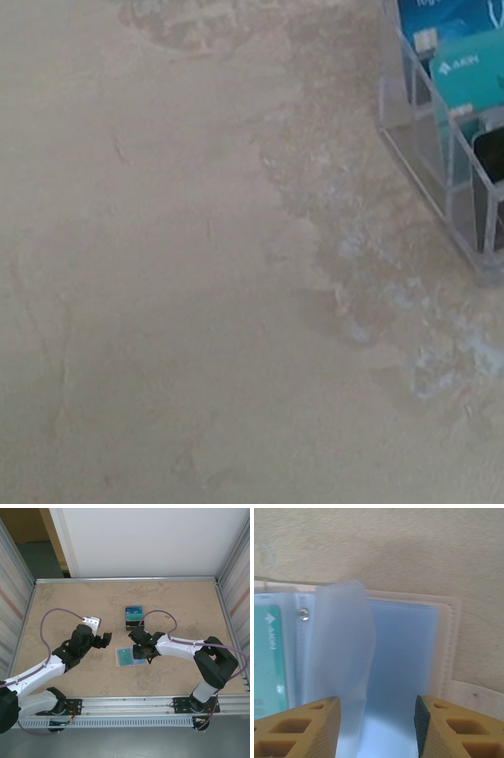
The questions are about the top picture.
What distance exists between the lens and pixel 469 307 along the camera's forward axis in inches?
10.71

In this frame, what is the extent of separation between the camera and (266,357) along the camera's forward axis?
0.867 ft

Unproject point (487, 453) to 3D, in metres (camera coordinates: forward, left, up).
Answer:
(0.244, -0.087, -0.073)

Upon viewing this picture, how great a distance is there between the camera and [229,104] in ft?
1.091

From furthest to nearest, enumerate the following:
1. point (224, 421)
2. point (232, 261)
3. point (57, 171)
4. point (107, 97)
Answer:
1. point (107, 97)
2. point (57, 171)
3. point (232, 261)
4. point (224, 421)

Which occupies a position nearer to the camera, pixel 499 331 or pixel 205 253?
pixel 499 331

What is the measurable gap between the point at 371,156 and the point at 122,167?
0.121m

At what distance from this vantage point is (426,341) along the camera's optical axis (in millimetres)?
266

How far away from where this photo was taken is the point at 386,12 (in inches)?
10.93

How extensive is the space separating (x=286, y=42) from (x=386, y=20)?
8.8cm

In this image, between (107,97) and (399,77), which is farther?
(107,97)

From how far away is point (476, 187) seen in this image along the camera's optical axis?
10.12 inches

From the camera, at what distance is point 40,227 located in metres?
0.297

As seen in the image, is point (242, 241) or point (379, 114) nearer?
point (242, 241)

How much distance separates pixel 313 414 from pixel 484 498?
67 mm

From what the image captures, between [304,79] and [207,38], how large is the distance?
62 mm

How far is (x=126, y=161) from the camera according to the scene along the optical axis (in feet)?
1.036

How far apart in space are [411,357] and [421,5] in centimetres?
14.7

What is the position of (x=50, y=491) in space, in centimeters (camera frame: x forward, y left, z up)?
(24.1, 7.2, -8.5)

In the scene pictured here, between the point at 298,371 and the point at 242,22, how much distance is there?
0.206 meters

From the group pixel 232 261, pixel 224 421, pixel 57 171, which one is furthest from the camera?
pixel 57 171

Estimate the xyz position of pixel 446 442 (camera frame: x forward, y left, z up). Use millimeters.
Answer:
(246, -72, -70)

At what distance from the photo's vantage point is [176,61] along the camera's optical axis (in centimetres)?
34.9
